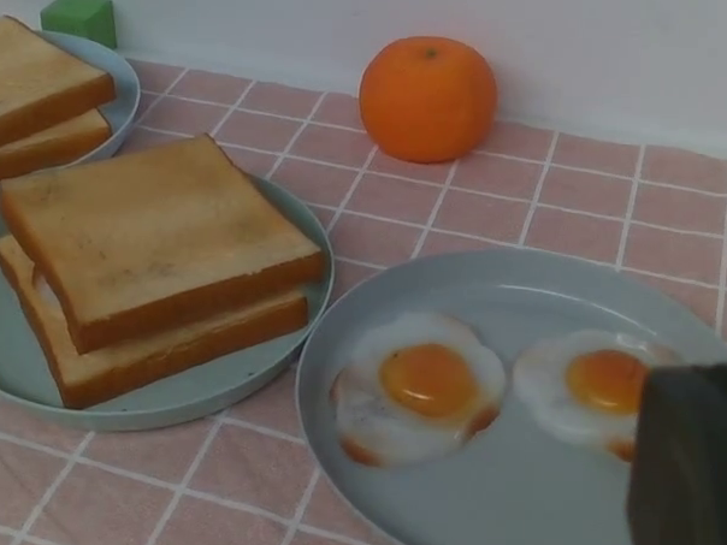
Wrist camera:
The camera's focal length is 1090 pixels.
> Starting at the fried egg seen at (x=418, y=387) and applying the offset to the brown crust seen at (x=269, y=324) twice, on which side of the brown crust do you land, right or left?
left
> For a person standing opposite the camera and facing it, which side of the brown crust is the fried egg seen at (x=418, y=387) on from their point of view, right or left?
left
